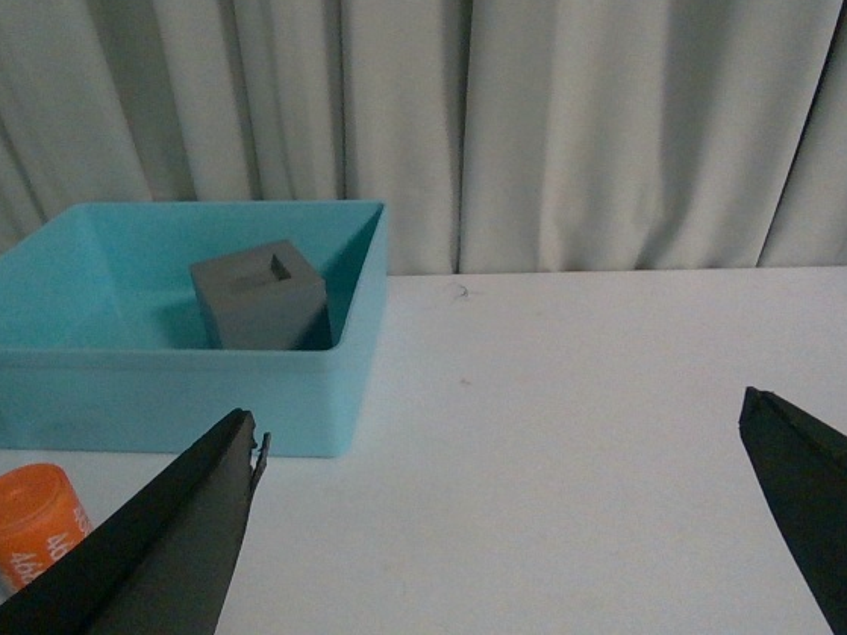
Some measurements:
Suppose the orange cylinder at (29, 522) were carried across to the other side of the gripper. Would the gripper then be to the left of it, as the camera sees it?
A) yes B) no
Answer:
A
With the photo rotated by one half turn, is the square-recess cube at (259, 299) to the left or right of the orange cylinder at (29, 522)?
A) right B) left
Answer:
B
